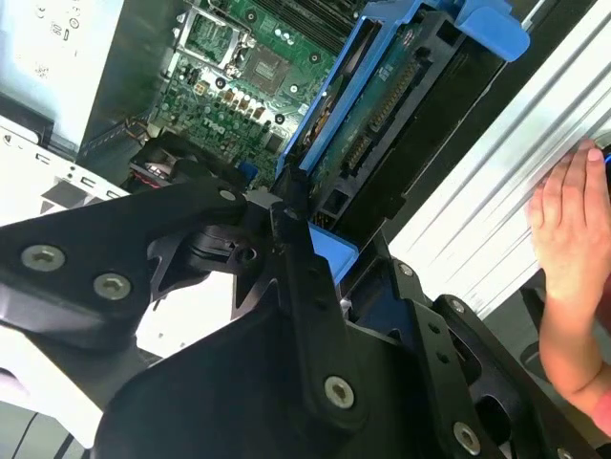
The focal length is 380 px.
Input: Depth of point (428, 80) minus depth of point (124, 313)? Tell me briefly.
Output: Just about 43 mm.
Input: the camera and point (191, 273) less than 200 mm apart?
Output: yes
Input: Could you check if point (317, 53) is closer to the camera than 200 mm?
Output: no
Input: How far from the camera would you say point (208, 56) is? Tell me briefly.
Output: Around 396 mm.
Input: What is the distance between the camera and point (203, 138)? Tell me briefly.
Output: Around 444 mm.
Input: Need depth of point (585, 34) from the camera. Tell me briefly.
Output: That's 385 mm.
Input: What is the Euclidean distance between point (317, 53) and point (428, 80)? Tell me briefly.
Output: ~318 mm
